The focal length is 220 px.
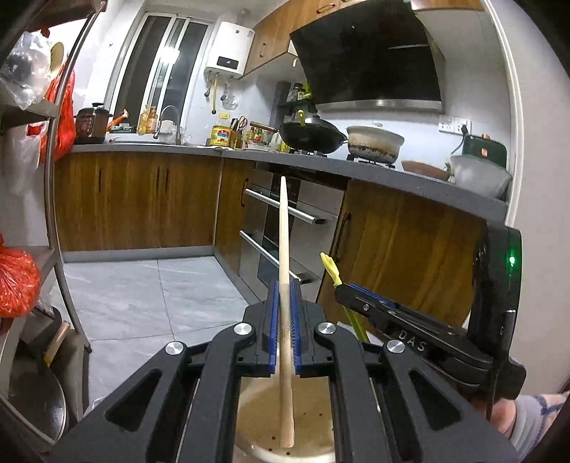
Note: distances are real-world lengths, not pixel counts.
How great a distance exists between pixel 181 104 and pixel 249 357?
217.0 cm

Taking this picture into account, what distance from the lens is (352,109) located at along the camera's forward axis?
116.9 cm

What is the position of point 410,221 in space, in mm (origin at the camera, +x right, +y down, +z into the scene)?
(289, -27, 435)

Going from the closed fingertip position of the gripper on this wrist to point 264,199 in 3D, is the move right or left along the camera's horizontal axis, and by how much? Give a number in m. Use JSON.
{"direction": "left", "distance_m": 0.071}

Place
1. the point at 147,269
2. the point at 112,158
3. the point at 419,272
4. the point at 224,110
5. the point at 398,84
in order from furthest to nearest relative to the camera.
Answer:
the point at 224,110, the point at 147,269, the point at 112,158, the point at 398,84, the point at 419,272

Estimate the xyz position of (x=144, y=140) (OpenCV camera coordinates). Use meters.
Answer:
(-1.124, -0.767, 1.418)

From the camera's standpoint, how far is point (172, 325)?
2.848 ft

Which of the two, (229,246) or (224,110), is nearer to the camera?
(229,246)

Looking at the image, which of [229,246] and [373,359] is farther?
[229,246]

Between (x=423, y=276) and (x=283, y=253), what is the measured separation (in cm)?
41.3

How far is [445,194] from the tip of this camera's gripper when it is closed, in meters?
0.399

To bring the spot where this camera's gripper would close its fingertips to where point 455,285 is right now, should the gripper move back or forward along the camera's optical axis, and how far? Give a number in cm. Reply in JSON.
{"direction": "forward", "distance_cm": 21.0}

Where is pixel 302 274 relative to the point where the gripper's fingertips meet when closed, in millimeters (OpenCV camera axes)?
(70, 105, 614)

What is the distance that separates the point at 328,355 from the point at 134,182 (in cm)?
144.4

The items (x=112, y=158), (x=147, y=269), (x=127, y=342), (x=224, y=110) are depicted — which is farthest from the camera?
(x=224, y=110)

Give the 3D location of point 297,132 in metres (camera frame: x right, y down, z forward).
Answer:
(0.076, -0.498, 0.993)

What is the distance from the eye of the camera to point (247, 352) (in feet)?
0.239

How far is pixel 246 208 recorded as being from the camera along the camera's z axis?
3.642 feet

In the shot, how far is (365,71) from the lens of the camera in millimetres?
858

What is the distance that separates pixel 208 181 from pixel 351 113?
104.2 cm

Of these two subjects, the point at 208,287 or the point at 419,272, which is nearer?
the point at 419,272

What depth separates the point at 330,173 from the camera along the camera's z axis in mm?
643

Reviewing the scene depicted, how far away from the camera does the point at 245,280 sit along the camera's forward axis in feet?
3.775

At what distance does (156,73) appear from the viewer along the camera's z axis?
1344mm

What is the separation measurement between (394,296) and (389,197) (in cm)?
24.1

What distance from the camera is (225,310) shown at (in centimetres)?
108.3

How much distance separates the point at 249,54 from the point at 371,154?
163.0 cm
